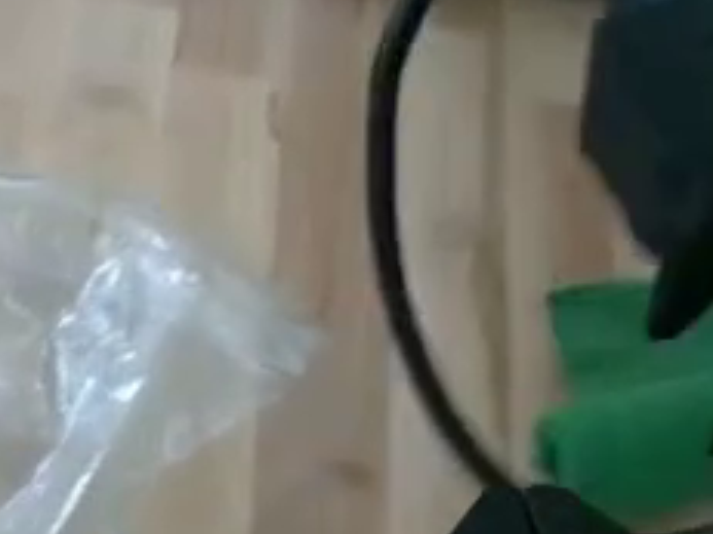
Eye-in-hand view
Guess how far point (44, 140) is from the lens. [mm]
368 mm
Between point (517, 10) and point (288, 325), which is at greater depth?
point (517, 10)
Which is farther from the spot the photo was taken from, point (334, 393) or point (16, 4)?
point (16, 4)
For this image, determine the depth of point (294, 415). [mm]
333 mm
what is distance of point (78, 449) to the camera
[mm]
317 mm
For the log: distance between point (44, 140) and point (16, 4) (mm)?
62 mm
